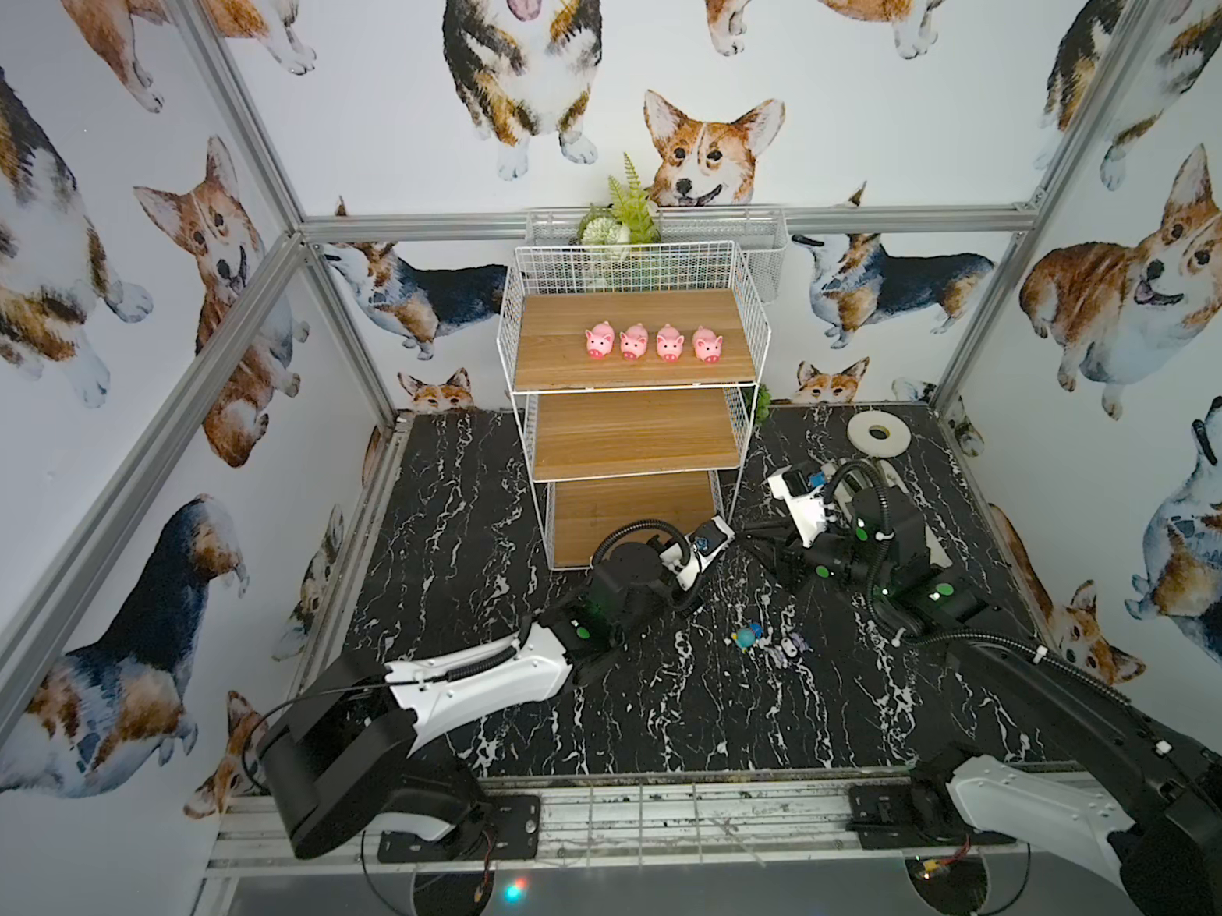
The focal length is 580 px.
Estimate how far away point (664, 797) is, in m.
0.786
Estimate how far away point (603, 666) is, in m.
0.621
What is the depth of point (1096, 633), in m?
0.876
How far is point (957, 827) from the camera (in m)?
0.651
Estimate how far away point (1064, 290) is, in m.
0.925
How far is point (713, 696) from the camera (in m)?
0.859
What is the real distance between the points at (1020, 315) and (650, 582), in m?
0.875
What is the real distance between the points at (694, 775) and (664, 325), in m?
0.609
